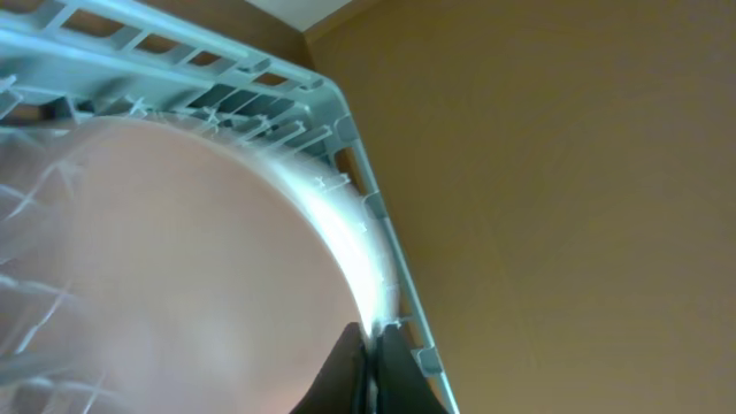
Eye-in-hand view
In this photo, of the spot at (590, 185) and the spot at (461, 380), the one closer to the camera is the spot at (590, 185).
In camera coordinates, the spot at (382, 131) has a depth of 62 centimeters.
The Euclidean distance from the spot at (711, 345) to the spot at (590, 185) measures 24 centimeters.
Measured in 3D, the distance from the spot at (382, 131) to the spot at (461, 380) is 42 centimeters.
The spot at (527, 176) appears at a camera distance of 53 centimeters.
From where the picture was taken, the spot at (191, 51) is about 26 centimeters away.
